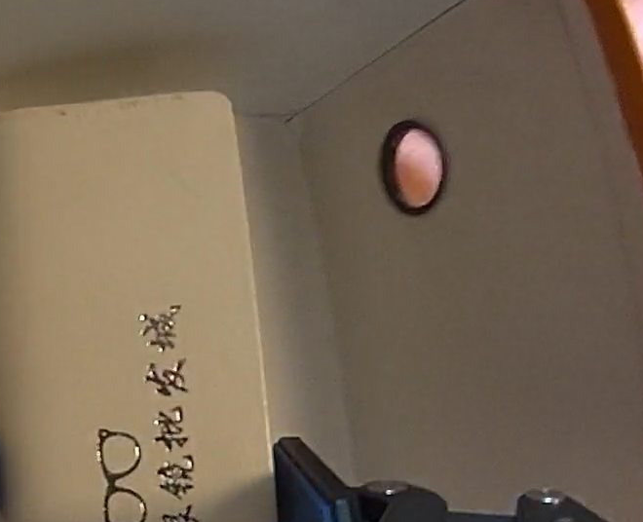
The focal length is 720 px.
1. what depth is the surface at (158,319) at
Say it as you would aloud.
thirteen centimetres
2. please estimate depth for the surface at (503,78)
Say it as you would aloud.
sixteen centimetres
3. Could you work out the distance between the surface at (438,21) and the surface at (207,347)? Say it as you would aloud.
ten centimetres
